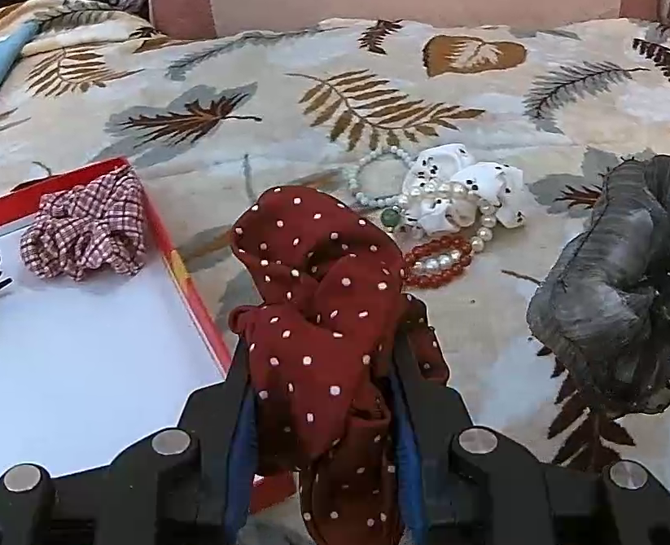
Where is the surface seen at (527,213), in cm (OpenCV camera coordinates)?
(13.2, -3.9, 32.4)

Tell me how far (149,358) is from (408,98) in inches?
12.75

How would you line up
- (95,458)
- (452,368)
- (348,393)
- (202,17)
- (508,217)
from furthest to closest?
(202,17), (508,217), (452,368), (95,458), (348,393)

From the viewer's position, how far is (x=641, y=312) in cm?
11.3

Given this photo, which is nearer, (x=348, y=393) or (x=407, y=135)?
(x=348, y=393)

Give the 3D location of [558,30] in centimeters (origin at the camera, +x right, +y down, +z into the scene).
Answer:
(31.8, -33.2, 59.4)

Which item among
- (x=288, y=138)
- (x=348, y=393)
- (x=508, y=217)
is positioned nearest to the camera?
(x=348, y=393)

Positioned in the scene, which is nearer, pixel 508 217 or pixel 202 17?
pixel 508 217

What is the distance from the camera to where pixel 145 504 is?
0.065 metres

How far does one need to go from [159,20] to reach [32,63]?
199mm

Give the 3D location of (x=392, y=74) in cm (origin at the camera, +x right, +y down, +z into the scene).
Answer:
(5.8, -19.5, 46.8)

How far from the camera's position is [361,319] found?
3.99 inches

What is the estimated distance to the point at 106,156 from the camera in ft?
1.245

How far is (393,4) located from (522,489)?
664 millimetres

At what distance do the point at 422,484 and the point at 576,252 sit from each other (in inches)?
3.37

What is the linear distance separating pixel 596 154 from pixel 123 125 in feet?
1.378

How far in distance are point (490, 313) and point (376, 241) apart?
0.168 m

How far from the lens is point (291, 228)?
0.393 ft

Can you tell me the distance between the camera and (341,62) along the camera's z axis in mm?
495

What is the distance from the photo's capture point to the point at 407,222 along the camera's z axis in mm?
297

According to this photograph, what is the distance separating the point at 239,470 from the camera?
0.272 ft

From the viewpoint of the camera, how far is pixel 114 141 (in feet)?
1.296

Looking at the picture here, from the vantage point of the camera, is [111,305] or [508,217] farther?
[508,217]
